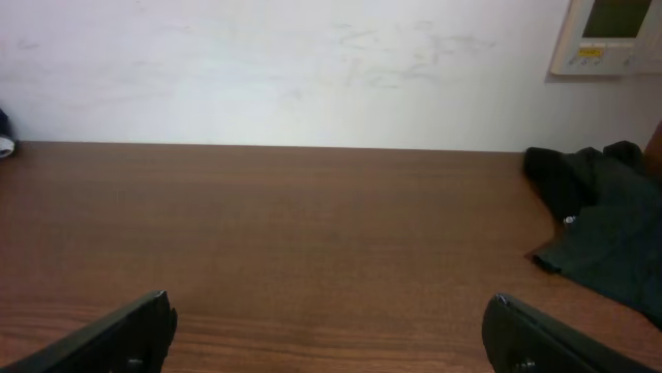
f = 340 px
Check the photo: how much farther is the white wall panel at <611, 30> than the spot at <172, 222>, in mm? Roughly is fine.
88
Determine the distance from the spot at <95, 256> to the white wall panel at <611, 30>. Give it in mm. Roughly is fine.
770
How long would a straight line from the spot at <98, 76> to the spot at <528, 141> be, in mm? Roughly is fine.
777
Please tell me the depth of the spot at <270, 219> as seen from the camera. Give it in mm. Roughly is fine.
429
